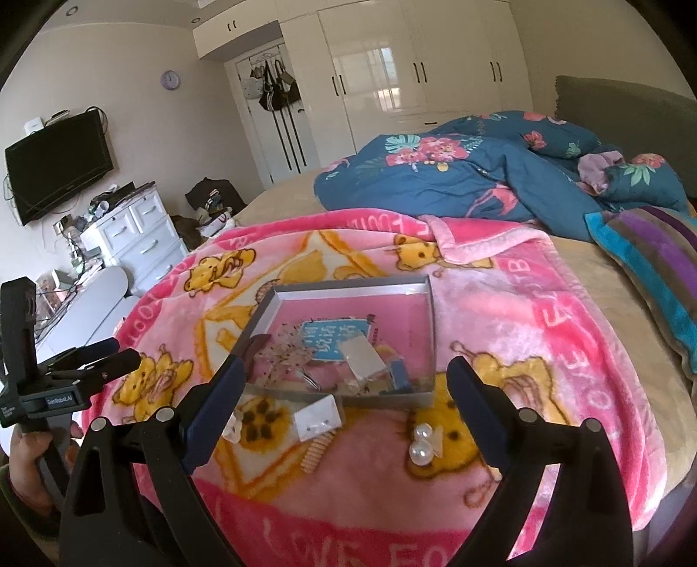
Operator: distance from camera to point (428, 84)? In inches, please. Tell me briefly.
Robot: Measured from the camera, point (428, 84) is 75.4in away.
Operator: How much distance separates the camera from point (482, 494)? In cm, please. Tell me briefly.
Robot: Point (482, 494) is at a depth of 18.2cm.
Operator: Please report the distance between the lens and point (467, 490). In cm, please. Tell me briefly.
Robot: Point (467, 490) lies at roughly 19.1cm from the camera.
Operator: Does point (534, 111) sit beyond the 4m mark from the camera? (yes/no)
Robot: No
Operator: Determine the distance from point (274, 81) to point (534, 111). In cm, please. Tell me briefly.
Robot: In the real scene, point (274, 81) and point (534, 111) are separated by 295.6cm, point to point.
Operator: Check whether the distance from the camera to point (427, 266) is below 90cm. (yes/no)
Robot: Yes
